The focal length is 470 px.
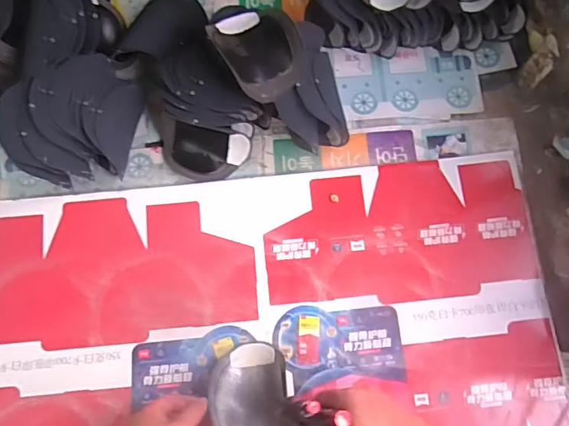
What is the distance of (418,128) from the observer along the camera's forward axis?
74.1 centimetres

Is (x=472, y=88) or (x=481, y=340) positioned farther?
(x=472, y=88)

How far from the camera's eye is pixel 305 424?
0.467 meters

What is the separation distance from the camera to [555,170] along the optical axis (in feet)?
2.342

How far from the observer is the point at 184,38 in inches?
28.92

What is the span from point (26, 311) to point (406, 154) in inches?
23.58

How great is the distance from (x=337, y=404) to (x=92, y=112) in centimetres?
49.0

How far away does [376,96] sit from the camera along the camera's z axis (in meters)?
0.752

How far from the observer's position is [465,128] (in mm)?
734

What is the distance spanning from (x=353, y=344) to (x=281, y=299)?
0.389 ft

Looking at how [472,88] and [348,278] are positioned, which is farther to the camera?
[472,88]

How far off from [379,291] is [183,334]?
0.928ft

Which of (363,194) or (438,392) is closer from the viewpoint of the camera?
(438,392)

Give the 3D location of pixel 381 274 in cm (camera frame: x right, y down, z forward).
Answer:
(14.1, 9.0, 67.8)

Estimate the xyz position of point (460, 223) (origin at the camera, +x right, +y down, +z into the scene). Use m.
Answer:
(0.262, 0.016, 0.692)

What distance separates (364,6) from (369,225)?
330 millimetres

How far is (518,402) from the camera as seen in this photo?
628 millimetres

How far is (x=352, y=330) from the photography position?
2.158ft

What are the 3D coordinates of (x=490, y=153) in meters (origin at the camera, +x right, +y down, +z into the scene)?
(0.321, -0.093, 0.723)

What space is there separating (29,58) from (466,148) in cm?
65.8

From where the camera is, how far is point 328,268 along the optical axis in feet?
2.233
